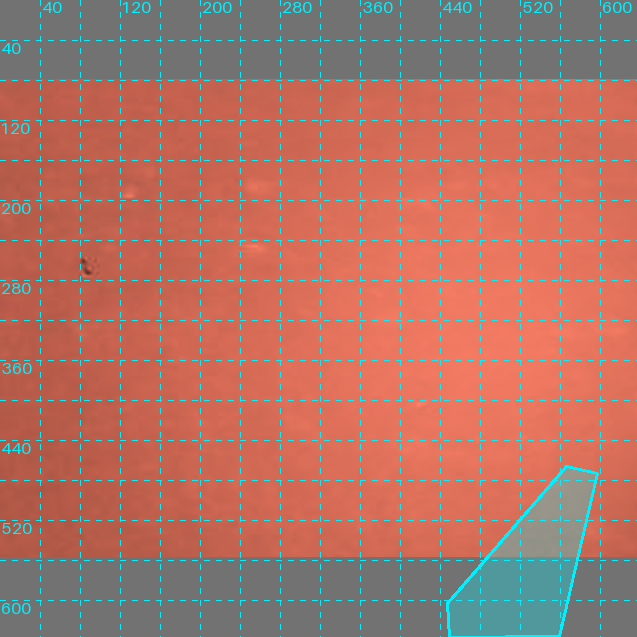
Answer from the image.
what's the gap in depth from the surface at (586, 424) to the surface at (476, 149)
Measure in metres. 0.234 meters.
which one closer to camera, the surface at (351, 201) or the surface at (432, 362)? The surface at (432, 362).
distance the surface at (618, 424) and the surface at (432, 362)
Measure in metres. 0.068 meters.
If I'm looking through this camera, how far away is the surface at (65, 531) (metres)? 0.319 meters.
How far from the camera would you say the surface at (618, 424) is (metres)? 0.400 meters.
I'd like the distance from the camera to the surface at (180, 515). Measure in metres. 0.331 meters.
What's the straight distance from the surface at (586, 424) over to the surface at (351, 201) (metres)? 0.200 meters.
